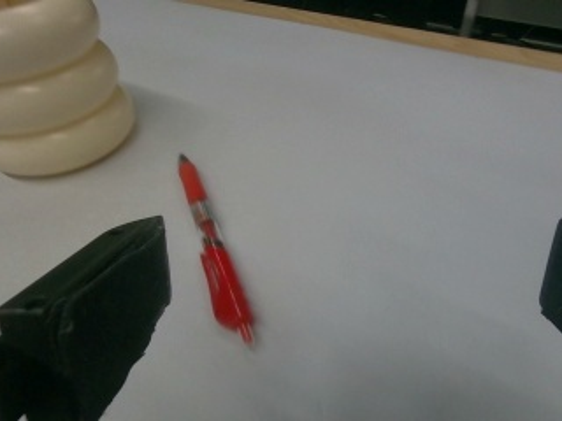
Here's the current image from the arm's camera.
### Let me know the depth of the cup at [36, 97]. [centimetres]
Depth: 22.9 cm.

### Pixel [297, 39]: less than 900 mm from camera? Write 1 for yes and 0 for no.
1

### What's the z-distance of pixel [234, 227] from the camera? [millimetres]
Maybe 223 mm.

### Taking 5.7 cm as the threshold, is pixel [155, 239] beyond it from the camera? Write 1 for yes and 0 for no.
1

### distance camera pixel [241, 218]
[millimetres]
It's roughly 227 mm from the lens.

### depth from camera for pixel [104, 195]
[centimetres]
About 25.1 cm.

